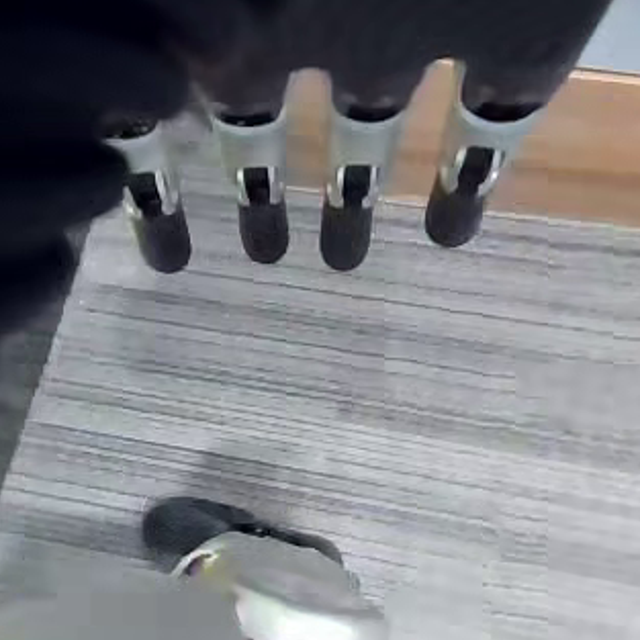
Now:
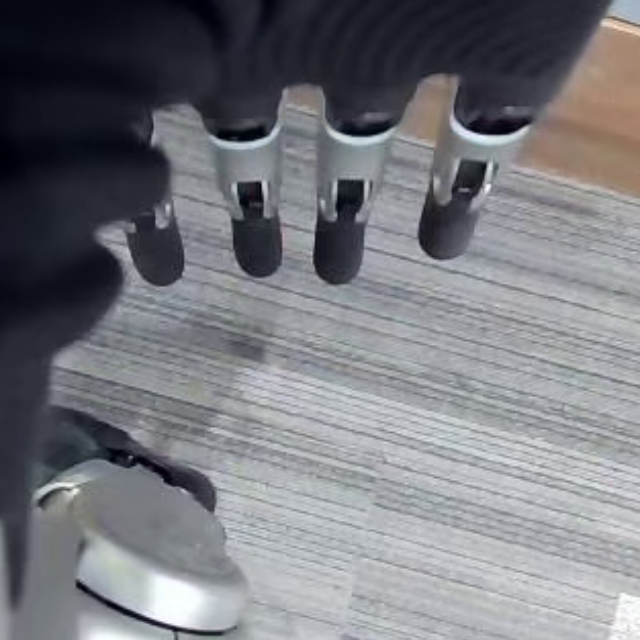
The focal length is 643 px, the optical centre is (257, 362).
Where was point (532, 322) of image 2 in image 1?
[627, 363]
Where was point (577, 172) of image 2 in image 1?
out of view
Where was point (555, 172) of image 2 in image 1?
[622, 225]
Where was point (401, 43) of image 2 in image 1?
on the gripper
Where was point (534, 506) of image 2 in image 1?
out of view
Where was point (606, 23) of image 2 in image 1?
out of view
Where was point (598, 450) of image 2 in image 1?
out of view
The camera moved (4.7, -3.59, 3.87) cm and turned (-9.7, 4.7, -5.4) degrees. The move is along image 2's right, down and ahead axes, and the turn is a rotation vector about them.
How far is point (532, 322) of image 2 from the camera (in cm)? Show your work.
Same point in image 1: (627, 363)
Lens distortion: small
Corrected for the turn = (627, 363) rotated by (9.7, -4.7, 5.4) degrees = (566, 287)
Parallax in y = 287 - 322 = -35 px
Pixels from centre = 287 - 362 = -75 px
Depth = (focal length * move down - pixels from centre * move ahead) / parallax = (643 * (-3.59) - (-75) * 3.87) / (-35) = (-2308.37 - (-290.25)) / (-35) = -2018.12 / (-35) = 57.7 cm
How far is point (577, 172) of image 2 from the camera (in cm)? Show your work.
Same point in image 1: out of view, so can't triangulate
Estimated depth ≈ 58.5 cm
